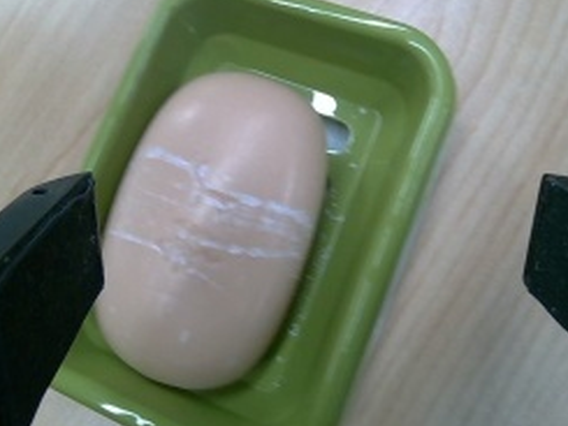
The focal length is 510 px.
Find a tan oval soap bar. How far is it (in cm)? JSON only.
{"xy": [216, 207], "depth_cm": 13.8}
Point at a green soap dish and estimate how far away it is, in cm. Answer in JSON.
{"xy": [232, 24], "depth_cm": 16.3}
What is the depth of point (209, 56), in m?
0.17
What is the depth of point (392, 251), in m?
0.13
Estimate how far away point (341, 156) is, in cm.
16.3
